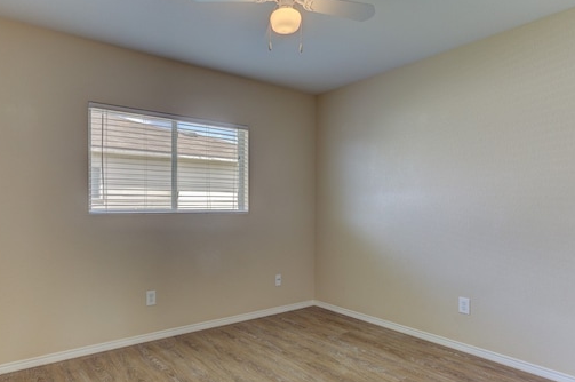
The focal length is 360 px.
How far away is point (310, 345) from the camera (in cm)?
294

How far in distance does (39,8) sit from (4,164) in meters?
1.04

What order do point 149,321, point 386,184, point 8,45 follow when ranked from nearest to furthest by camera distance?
point 8,45 → point 149,321 → point 386,184

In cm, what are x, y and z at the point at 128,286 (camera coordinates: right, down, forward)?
(-129, 77, 282)

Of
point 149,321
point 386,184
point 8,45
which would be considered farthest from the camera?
point 386,184

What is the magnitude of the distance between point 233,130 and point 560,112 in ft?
8.27

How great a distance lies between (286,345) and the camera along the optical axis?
2.92m

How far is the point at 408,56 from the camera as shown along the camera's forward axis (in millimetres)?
3180

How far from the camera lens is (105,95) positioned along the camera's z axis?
2.74 meters

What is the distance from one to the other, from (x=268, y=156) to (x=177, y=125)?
3.35ft

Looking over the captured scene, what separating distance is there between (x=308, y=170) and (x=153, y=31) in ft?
7.15

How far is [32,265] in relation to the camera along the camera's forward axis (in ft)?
7.82

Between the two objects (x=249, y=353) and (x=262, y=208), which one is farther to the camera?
(x=262, y=208)

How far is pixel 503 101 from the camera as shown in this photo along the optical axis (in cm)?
278

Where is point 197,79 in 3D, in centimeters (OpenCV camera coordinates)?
(-82, -101, 326)

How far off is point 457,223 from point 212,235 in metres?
2.08

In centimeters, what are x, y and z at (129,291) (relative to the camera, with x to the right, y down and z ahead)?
(-128, 81, 282)

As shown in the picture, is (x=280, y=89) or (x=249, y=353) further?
(x=280, y=89)

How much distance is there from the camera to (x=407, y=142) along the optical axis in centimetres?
337

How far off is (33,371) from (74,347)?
29 centimetres

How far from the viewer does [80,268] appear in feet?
8.49

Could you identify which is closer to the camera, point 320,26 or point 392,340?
point 320,26

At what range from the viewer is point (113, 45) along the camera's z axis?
109 inches
